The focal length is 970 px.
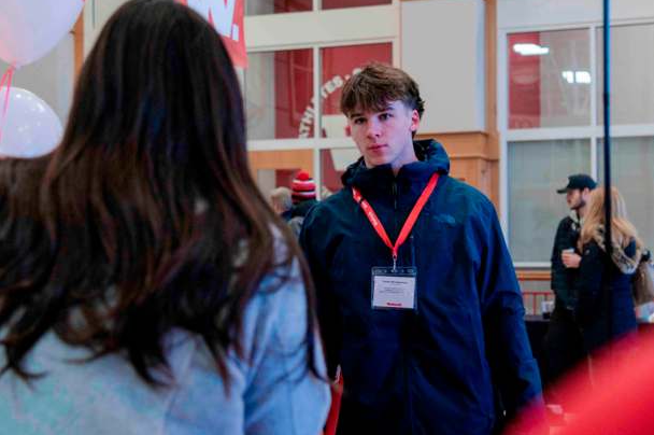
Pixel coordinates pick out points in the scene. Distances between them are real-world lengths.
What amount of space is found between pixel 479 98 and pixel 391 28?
1.38 meters

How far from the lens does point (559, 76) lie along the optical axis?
35.4 feet

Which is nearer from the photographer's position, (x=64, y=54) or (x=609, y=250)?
(x=609, y=250)

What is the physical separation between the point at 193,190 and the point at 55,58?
1129 centimetres

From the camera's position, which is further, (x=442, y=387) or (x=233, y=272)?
(x=442, y=387)

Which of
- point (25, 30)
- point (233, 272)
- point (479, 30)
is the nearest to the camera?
point (233, 272)

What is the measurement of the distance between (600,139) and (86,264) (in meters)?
10.3

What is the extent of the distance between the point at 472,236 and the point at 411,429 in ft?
1.65

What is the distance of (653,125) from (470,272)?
340 inches

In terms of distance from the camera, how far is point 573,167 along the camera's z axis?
10.7 meters

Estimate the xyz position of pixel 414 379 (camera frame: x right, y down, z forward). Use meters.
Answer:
(0.21, 0.40, 2.38)

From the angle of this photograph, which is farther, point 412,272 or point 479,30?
point 479,30

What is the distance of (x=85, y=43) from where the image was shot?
12.2 metres

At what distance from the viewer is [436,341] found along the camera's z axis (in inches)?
94.0

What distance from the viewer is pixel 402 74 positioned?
263 cm

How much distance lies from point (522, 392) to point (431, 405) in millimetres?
251

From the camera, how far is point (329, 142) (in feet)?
37.3

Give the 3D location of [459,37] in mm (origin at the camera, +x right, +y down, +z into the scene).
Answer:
(1435, -1946, 10581)

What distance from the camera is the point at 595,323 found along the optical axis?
19.5ft

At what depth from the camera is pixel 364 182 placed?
2552 mm

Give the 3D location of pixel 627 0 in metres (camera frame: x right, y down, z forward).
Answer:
(3.21, -2.31, 10.46)

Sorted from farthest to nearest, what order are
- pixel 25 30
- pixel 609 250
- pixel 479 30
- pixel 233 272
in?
pixel 479 30
pixel 25 30
pixel 609 250
pixel 233 272

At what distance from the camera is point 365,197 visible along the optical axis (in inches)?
101
